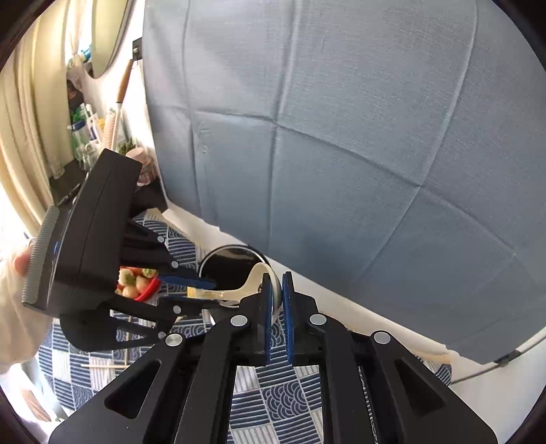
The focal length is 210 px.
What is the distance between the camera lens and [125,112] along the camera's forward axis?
0.461 meters

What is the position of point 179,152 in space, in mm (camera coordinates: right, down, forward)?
(-216, -173, 432)

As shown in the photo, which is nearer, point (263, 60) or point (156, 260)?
point (156, 260)

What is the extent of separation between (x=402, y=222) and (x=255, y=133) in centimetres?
25.1

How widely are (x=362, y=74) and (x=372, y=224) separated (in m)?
0.206

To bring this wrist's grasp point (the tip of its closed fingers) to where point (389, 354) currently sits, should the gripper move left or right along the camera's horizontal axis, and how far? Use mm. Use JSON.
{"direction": "right", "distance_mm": 41}

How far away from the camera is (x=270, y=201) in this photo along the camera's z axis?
0.370 m

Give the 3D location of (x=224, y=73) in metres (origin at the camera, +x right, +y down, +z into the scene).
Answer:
(-0.073, -0.234, 0.251)

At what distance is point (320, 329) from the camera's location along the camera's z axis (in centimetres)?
7.4

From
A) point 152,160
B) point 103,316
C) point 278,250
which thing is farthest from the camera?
point 152,160

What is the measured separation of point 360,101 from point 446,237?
0.708ft

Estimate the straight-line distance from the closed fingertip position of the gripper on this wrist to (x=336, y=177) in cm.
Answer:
19.7

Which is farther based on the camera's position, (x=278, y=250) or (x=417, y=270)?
(x=278, y=250)

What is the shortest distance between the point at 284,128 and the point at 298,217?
0.152m

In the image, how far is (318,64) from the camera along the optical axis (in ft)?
0.622

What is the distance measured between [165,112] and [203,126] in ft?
0.441

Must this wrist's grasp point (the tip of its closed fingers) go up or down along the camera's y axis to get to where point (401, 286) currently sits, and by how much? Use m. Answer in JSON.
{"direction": "down", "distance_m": 0.071}

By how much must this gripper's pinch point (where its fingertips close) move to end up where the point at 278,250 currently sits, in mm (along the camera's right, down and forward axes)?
(13, 15, 325)

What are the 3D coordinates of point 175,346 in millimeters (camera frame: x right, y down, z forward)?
(-36, 44, 63)

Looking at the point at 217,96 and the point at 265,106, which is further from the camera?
the point at 217,96

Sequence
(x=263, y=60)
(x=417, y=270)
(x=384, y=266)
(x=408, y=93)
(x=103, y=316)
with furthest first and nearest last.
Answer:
(x=384, y=266) → (x=417, y=270) → (x=263, y=60) → (x=408, y=93) → (x=103, y=316)

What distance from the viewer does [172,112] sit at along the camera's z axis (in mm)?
364

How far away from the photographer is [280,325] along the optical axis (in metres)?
0.387

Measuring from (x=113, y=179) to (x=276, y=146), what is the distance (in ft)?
0.794

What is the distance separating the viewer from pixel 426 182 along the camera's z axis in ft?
0.661

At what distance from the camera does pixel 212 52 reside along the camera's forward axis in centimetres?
23.3

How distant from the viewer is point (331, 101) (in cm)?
21.3
